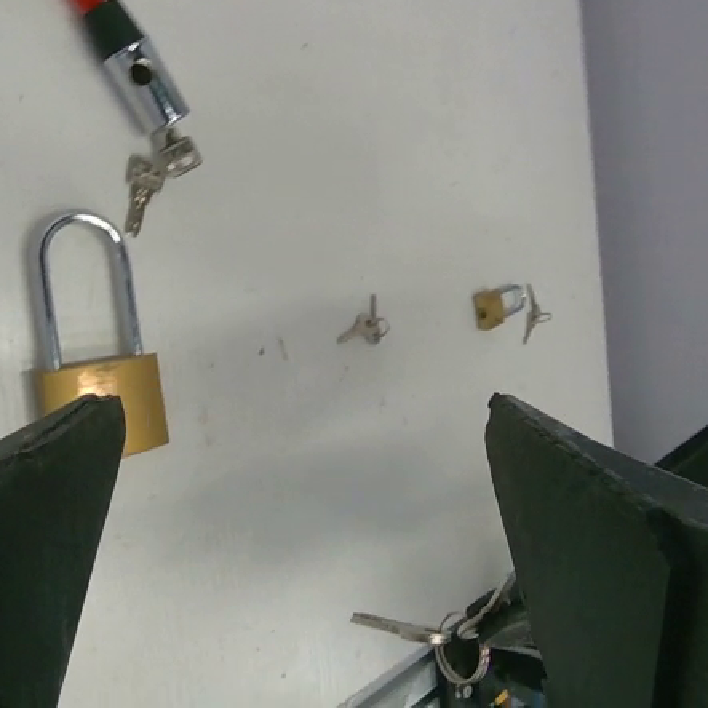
Input: Is the padlock at (128, 376) left or right of the gripper, and by how much? Answer in a sentence.
Output: The left/right displacement of the padlock at (128, 376) relative to the tool tip is 0.081m to the left.
Input: what's the side-to-side gap from the fingers to the thin key at (422, 635)
Answer in a sentence.
Output: To be in line with the thin key at (422, 635), the fingertips should slide 0.088m to the right.
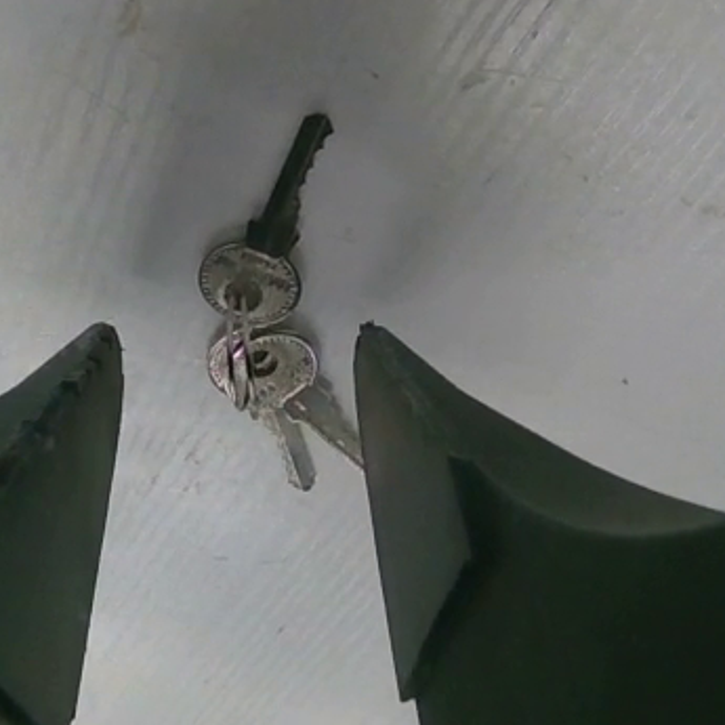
Input: Is the thin key at (274, 234) left or right of the gripper, and by how much? Answer in a sentence.
Output: The left/right displacement of the thin key at (274, 234) relative to the tool tip is 0.006m to the right.
